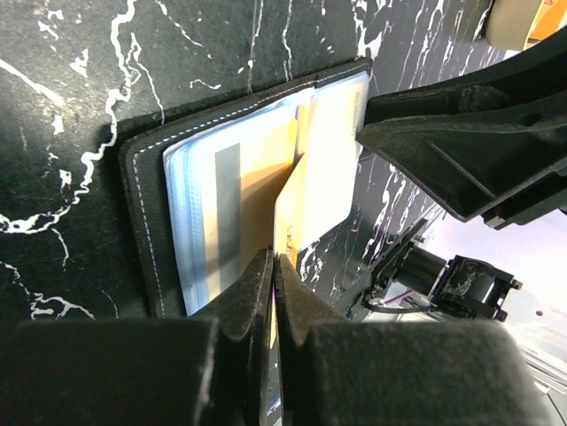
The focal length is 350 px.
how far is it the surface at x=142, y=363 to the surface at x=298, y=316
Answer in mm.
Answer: 54 mm
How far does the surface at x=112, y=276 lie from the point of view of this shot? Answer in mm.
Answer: 118 mm
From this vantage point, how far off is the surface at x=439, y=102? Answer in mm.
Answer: 197 mm
